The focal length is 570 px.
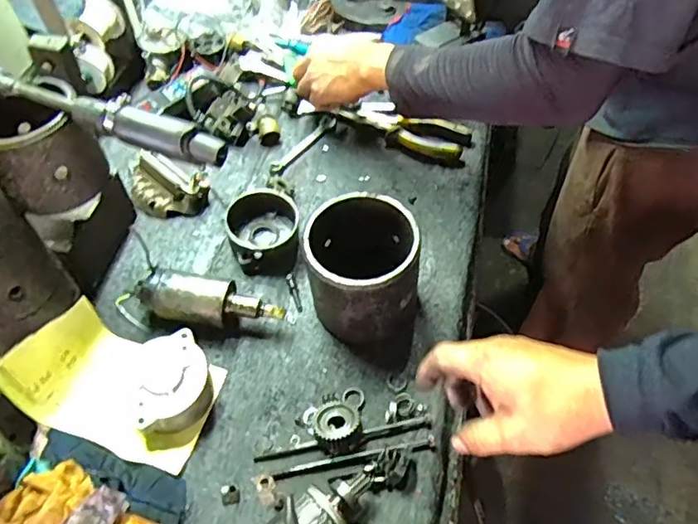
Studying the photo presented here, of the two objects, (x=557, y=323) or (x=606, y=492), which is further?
(x=606, y=492)

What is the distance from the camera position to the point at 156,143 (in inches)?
16.64

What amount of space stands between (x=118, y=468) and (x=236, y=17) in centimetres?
65.1

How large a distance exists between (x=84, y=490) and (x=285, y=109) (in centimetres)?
54.9

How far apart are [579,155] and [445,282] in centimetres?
36.5

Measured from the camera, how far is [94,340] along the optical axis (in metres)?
0.56

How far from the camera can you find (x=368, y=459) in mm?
510

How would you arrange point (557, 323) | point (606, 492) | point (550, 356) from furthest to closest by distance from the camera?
1. point (606, 492)
2. point (557, 323)
3. point (550, 356)

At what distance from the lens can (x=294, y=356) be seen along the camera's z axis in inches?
22.93

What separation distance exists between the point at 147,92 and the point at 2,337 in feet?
1.44

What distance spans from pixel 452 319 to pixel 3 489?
42.0 cm

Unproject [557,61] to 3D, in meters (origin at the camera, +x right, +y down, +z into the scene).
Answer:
(0.180, -0.173, 0.488)

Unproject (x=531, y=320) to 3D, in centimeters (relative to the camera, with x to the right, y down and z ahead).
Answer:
(35.6, 11.4, 110.2)

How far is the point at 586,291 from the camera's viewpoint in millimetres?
1012

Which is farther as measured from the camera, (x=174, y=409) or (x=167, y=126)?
(x=174, y=409)

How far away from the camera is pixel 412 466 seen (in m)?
0.51

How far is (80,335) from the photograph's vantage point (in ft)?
1.78

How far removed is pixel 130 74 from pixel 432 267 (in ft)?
1.93

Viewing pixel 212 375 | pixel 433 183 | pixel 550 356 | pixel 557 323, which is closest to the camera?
pixel 550 356

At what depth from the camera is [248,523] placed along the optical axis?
48.3cm

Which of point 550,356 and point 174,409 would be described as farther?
point 174,409

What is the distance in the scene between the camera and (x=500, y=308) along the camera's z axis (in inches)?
62.83

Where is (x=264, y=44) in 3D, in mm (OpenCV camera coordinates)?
(-131, -338, 878)
